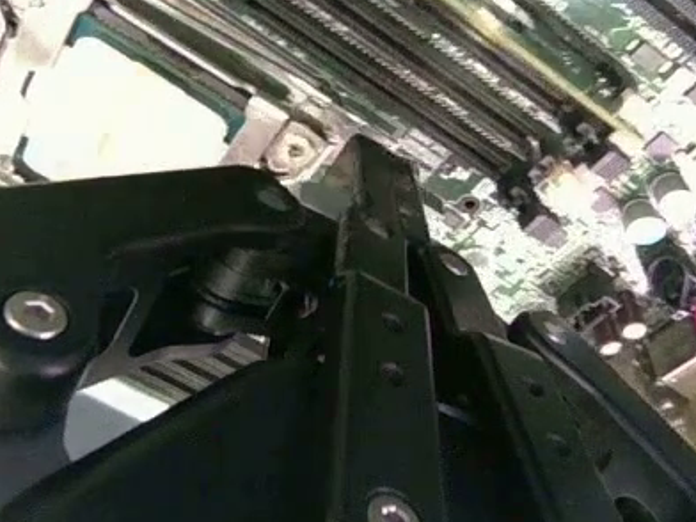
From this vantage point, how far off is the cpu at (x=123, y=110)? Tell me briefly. About 6.3 inches from the camera.
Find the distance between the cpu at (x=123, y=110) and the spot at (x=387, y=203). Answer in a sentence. It's about 2.7 inches.
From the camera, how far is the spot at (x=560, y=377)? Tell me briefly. About 4.4 inches.
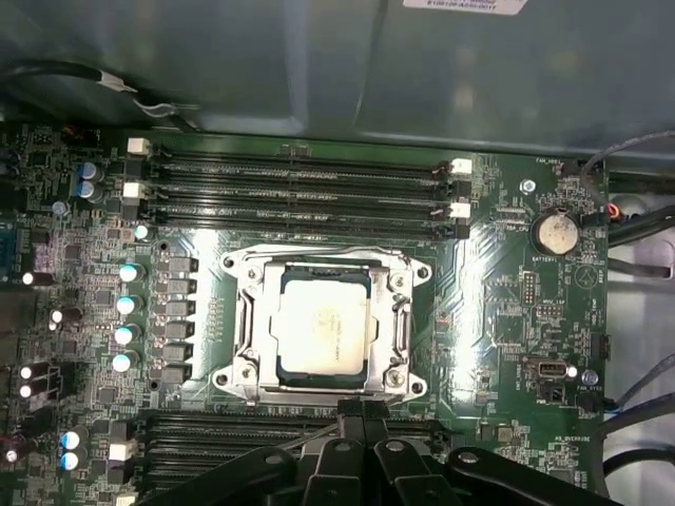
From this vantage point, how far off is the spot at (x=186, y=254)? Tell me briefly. About 8.0 inches from the camera.
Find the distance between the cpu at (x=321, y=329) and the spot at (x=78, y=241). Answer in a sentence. It's about 4.9 inches.
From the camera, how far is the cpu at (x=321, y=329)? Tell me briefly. About 7.7 inches.
